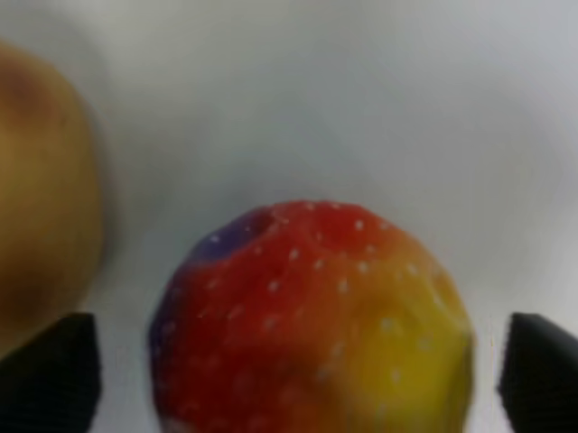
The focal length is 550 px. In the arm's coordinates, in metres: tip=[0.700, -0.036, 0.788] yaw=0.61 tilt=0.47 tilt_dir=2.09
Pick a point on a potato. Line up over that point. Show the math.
Potato: at (41, 225)
Where the gripper would land: (302, 353)
Gap right in the image ≈ -0.051 m
Gap up in the image ≈ 0.027 m
Image right, in the arm's axes = (cos(yaw), sin(yaw)) = (cos(0.61), sin(0.61)) = (0.820, 0.573)
Image up, in the arm's axes = (-sin(yaw), cos(yaw)) = (-0.573, 0.820)
Move = gap right × image right + gap up × image up = -0.051 × (0.820, 0.573) + 0.027 × (-0.573, 0.820) = (-0.057, -0.007) m
Goal = tip + move = (0.700, -0.036) + (-0.057, -0.007) = (0.643, -0.043) m
Length of the move = √((-0.057)² + (-0.007)²) = 0.057 m
Lined up to begin with (within 0.02 m)? 0.057 ≥ 0.02, so no
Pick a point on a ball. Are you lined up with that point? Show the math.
Ball: at (316, 317)
Where the gripper would land: (302, 353)
Gap right in the image ≈ -0.001 m
Gap up in the image ≈ 0.011 m
Image right, in the arm's axes = (cos(yaw), sin(yaw)) = (cos(0.61), sin(0.61)) = (0.820, 0.573)
Image up, in the arm's axes = (-sin(yaw), cos(yaw)) = (-0.573, 0.820)
Move = gap right × image right + gap up × image up = -0.001 × (0.820, 0.573) + 0.011 × (-0.573, 0.820) = (-0.007, 0.008) m
Goal = tip + move = (0.700, -0.036) + (-0.007, 0.008) = (0.693, -0.028) m
Length of the move = √((-0.007)² + 0.008²) = 0.011 m
Lined up (within 0.02 m)? 0.011 < 0.02, so yes
